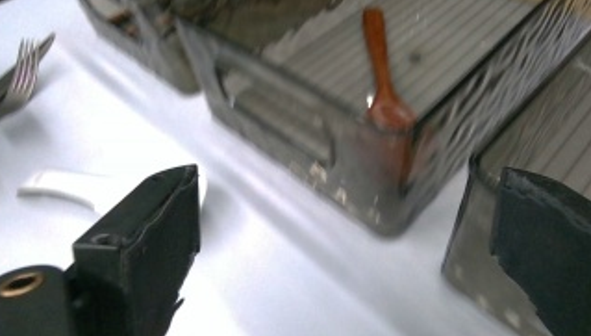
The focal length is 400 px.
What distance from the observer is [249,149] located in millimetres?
247

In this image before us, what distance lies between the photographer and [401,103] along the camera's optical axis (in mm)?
251

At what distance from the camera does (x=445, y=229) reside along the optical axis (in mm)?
196

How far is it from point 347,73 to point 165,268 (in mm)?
229

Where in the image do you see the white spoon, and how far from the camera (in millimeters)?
[62,186], 231 millimeters

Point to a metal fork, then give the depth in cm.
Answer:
(21, 90), 31.6 cm

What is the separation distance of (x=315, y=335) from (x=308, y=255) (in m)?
0.037

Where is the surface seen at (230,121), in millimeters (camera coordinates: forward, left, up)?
(247, 39, 28)

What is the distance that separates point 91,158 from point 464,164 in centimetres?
22.8

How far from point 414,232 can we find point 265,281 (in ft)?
0.247

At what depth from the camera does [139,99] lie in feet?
0.967

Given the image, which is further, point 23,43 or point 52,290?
point 23,43

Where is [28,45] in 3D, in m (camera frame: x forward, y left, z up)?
(0.364, 0.241, 0.111)

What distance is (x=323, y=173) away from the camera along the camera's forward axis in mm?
198

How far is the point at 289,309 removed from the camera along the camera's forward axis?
18.2 cm

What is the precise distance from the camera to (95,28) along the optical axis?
0.352 meters

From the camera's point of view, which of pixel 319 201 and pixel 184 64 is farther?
pixel 184 64

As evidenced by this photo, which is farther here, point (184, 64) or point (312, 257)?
point (184, 64)

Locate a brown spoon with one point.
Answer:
(380, 75)

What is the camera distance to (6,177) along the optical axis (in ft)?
0.858
